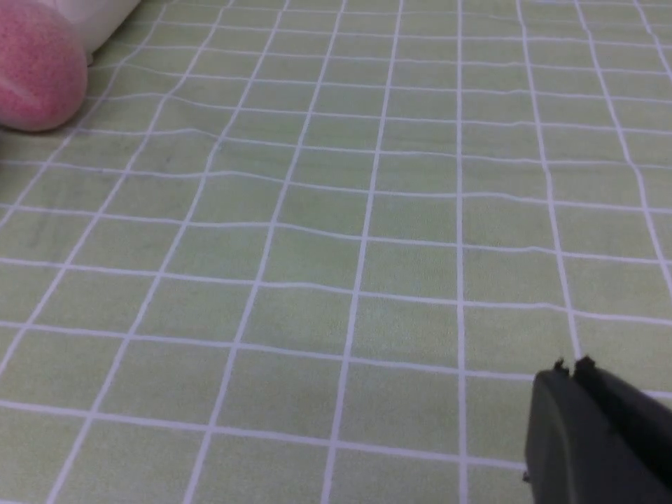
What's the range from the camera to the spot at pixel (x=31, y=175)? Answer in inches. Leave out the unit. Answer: 14.3
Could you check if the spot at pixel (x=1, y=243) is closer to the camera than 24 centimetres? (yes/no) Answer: no
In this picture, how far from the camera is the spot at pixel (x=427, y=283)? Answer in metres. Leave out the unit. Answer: 0.297
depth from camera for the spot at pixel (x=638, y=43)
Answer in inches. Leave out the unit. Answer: 18.3
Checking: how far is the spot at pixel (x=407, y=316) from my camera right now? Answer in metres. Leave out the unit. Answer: 0.283
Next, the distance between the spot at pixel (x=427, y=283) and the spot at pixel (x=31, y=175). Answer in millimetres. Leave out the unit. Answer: 235
